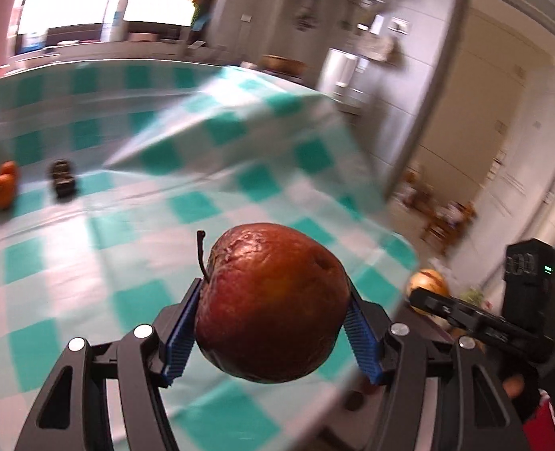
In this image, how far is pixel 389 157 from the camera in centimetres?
118.3

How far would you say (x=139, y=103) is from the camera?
0.364 meters

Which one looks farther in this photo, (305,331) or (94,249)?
(94,249)

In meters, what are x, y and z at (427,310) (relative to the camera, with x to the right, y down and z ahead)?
(0.126, 0.072, 0.172)

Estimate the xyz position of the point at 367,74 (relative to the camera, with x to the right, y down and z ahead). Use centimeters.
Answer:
(48.9, -80.4, 108.1)

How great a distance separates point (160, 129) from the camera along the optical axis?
35.6 centimetres

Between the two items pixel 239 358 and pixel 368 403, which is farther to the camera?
pixel 368 403

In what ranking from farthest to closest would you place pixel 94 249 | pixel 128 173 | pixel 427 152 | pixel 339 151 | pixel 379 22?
pixel 427 152 > pixel 379 22 > pixel 339 151 > pixel 128 173 > pixel 94 249

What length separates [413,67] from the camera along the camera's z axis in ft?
3.014

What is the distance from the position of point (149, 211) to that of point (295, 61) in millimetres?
1046

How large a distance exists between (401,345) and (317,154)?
1.218 ft

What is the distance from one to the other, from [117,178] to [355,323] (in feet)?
1.148

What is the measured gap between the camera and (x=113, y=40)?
611mm

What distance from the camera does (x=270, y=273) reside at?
0.083m

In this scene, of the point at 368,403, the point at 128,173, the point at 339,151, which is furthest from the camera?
the point at 339,151

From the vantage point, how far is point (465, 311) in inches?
5.81

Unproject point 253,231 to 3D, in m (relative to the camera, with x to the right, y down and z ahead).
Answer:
(-0.010, 0.003, 0.097)

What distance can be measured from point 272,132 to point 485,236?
6.196ft

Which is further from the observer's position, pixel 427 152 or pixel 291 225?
pixel 427 152

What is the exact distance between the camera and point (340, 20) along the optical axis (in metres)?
1.010

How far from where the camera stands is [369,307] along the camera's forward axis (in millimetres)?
91

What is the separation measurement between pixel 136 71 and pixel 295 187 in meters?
0.386

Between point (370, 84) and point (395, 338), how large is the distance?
137.2cm
